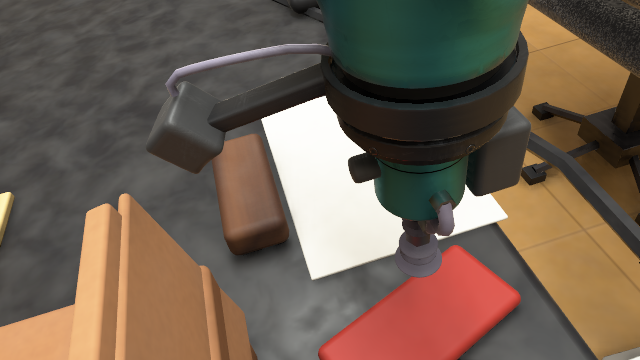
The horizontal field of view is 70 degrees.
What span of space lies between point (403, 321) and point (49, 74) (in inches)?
23.24

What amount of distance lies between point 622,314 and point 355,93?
3.810ft

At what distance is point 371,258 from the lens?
34.6 cm

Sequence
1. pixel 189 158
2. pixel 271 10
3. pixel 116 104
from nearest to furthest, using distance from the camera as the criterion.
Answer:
pixel 189 158
pixel 116 104
pixel 271 10

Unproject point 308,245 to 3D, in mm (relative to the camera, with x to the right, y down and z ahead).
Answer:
(-9, 52, 363)

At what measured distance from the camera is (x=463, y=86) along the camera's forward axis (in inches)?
5.48

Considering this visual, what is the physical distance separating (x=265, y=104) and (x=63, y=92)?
533 mm

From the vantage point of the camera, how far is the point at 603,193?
348 mm

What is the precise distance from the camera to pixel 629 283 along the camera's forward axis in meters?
1.084

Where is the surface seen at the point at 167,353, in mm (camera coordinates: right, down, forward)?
(-54, 61, 162)

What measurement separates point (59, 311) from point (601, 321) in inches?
44.72

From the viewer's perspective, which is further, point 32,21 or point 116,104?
point 32,21

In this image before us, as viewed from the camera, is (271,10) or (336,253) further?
(271,10)

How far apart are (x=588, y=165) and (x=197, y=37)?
1205 mm

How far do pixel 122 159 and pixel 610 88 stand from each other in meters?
1.661

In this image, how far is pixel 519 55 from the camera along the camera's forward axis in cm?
14.7

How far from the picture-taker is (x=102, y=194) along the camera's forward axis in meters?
0.443

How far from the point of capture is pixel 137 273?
0.543 feet

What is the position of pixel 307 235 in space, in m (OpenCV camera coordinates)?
(-0.010, 0.045, 0.370)

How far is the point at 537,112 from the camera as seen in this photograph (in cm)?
151.7

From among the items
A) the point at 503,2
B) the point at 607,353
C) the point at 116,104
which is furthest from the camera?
the point at 607,353

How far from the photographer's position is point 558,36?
1.849 meters

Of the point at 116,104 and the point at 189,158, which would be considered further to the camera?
the point at 116,104
